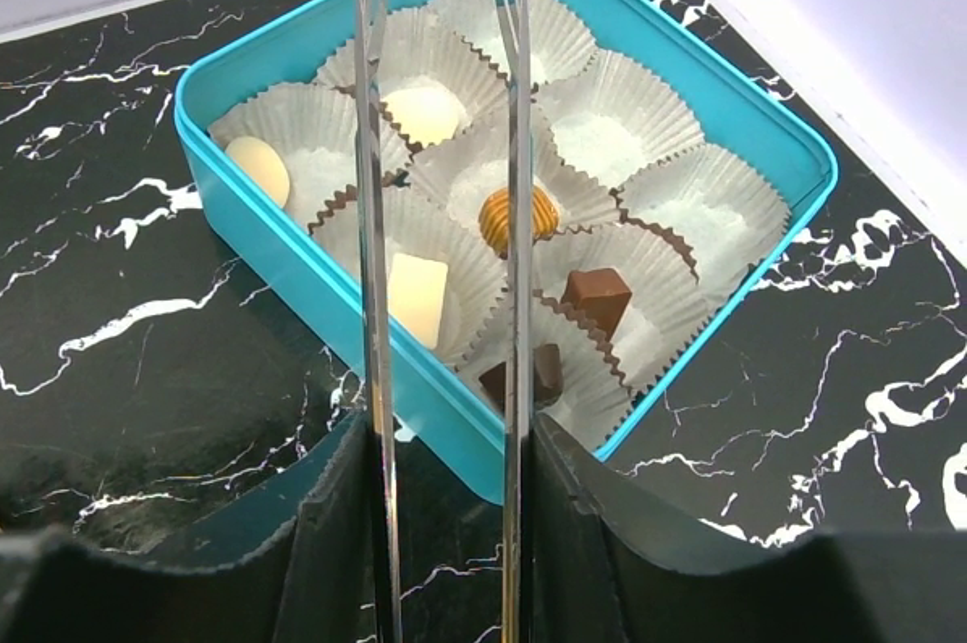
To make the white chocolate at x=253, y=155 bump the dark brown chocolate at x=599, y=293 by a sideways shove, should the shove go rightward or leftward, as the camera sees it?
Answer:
rightward
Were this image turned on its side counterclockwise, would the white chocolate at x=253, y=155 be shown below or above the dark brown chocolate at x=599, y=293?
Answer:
below
